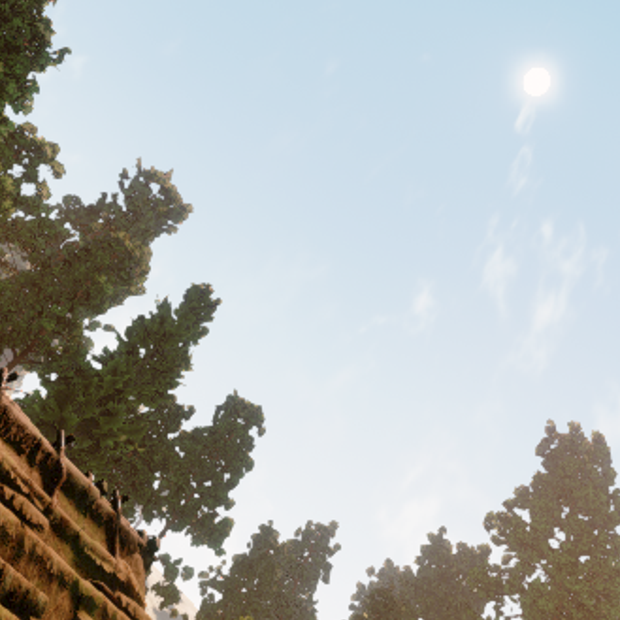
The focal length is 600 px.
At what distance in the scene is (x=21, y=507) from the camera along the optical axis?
414 inches

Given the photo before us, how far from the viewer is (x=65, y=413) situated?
1847 inches

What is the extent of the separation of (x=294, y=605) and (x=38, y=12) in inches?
2235

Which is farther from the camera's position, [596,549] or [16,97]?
[596,549]

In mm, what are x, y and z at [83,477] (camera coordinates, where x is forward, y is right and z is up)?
(12506, -4332, -3340)

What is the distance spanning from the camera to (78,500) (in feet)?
40.4

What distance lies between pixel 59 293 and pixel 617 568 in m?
56.7

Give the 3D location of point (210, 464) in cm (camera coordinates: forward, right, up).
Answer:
(5853, -898, -1479)

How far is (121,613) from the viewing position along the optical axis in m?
11.3

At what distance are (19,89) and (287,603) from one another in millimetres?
54608

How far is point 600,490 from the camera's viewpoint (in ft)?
196

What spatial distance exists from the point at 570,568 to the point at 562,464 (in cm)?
1507

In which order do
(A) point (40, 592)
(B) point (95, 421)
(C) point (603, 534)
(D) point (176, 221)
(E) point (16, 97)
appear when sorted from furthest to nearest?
(D) point (176, 221), (C) point (603, 534), (B) point (95, 421), (E) point (16, 97), (A) point (40, 592)

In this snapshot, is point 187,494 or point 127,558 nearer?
point 127,558

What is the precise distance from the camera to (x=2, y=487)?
1032 centimetres

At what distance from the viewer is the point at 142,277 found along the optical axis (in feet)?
197

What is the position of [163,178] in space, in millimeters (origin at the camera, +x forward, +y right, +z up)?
(66772, -14846, 13723)

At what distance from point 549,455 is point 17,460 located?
6606 centimetres

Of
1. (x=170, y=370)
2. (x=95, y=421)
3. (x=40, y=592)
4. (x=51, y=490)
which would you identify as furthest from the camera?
(x=170, y=370)

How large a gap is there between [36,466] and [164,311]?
43264mm

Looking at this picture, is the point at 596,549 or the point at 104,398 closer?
the point at 104,398

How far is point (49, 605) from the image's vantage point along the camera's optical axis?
32.2 feet

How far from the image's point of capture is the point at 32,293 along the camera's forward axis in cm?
4987
